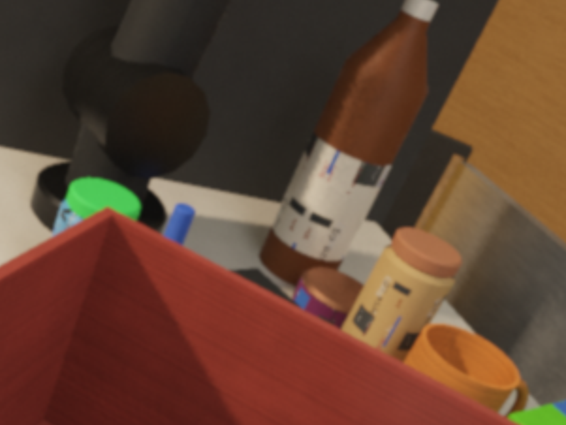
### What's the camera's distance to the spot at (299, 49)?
Approximately 1.006 metres.

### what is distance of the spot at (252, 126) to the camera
Approximately 1.033 metres.

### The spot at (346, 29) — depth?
Approximately 1.016 metres.

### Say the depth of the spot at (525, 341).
Approximately 1.044 metres.

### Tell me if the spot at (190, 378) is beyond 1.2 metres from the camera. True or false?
False.

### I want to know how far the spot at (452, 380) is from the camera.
Approximately 0.648 metres.

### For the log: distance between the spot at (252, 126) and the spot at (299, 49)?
Approximately 0.106 metres.

